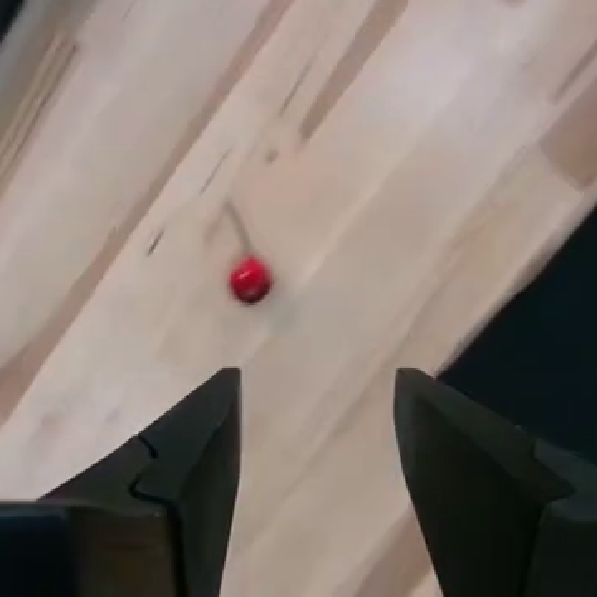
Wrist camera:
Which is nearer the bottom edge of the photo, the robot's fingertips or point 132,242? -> the robot's fingertips
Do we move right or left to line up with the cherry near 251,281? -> left
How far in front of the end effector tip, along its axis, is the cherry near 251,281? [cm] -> 15.7
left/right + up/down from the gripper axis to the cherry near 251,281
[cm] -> left by 2.4 / down by 2.5
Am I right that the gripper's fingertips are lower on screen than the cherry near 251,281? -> yes
